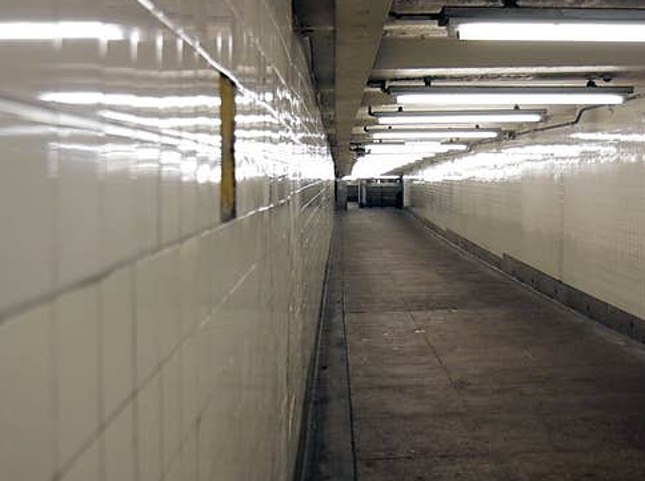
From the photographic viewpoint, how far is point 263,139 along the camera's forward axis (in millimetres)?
2967

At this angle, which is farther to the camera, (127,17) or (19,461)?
(127,17)

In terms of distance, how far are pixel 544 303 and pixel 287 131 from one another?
9020 mm

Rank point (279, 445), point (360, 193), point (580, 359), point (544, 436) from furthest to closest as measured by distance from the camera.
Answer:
point (360, 193) > point (580, 359) > point (544, 436) > point (279, 445)

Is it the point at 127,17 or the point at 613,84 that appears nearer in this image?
the point at 127,17

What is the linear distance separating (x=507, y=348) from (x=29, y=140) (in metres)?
8.61

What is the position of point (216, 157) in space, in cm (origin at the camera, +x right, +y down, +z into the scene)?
(-26, -20, 187)

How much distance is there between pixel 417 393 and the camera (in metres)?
7.18

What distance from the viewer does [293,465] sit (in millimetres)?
4665

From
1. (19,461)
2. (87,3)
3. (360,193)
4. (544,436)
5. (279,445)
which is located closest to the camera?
(19,461)

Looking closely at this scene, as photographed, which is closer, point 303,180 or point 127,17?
point 127,17

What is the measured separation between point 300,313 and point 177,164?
4.29m

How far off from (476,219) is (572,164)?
8.03 m

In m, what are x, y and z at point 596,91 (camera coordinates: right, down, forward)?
(3.24, -1.76, 8.92)

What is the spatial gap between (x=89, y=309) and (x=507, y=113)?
11263 millimetres

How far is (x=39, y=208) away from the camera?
831mm

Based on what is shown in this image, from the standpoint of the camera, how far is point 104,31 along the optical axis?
1.03 m

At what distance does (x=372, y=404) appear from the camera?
22.6ft

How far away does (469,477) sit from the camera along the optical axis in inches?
203

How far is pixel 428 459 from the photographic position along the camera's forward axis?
217 inches

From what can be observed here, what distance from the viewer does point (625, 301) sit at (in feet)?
31.9

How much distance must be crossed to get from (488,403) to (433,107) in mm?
5295

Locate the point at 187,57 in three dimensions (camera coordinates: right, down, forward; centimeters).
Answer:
(-27, -36, 152)
